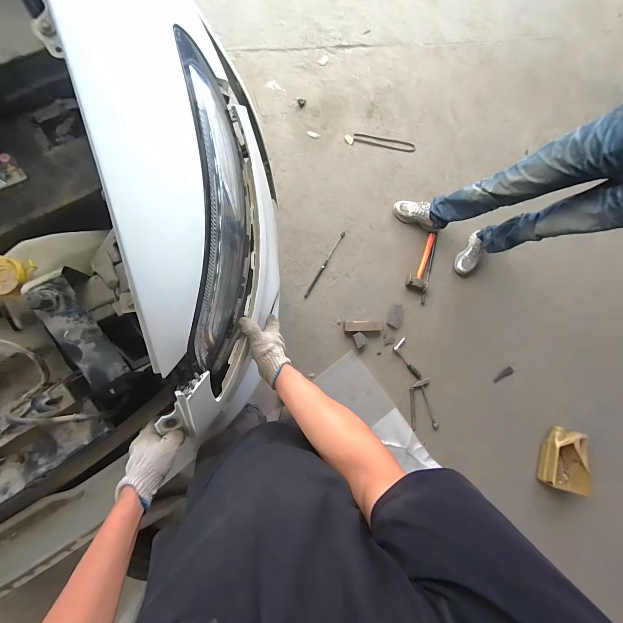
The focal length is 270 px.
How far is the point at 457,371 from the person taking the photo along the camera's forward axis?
1341 millimetres

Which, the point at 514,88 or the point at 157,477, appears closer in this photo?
the point at 157,477

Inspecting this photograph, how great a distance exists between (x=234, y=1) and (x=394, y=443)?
95.58 inches

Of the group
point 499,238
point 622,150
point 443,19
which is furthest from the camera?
point 443,19

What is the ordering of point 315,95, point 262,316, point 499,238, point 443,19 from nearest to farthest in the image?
1. point 262,316
2. point 499,238
3. point 315,95
4. point 443,19

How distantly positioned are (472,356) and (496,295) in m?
0.363

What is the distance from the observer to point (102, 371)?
41.6cm

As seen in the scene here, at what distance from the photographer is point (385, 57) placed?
61.02 inches

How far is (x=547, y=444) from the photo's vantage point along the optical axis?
1.402m

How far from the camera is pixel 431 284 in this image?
1.429 meters

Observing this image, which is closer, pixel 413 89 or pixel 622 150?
pixel 622 150

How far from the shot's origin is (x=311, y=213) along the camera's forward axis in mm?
1404

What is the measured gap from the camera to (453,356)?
1.375 metres

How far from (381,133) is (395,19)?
0.794 meters

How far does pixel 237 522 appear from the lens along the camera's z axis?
11.86 inches

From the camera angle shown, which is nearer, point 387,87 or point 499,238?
point 499,238

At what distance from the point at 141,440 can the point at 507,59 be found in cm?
249.4

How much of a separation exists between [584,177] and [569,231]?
0.203 metres

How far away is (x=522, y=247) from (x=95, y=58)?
1805 millimetres

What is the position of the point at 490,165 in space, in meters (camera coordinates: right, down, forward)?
(1.104, -0.906, 1.690)

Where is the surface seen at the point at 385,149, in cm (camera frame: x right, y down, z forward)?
(40.5, -88.6, 148.9)

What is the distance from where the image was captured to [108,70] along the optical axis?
0.356m

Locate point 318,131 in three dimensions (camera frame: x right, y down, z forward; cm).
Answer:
(3.5, -97.6, 146.9)
